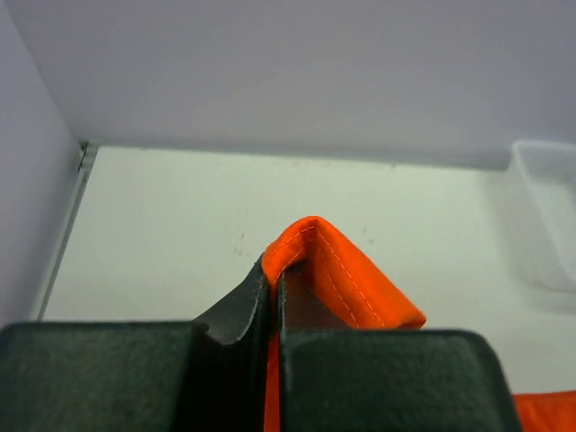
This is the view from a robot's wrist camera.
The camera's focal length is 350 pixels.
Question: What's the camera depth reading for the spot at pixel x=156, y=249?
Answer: 635 millimeters

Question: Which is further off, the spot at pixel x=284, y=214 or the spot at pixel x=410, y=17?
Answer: The spot at pixel x=284, y=214

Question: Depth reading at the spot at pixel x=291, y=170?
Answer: 776 millimeters

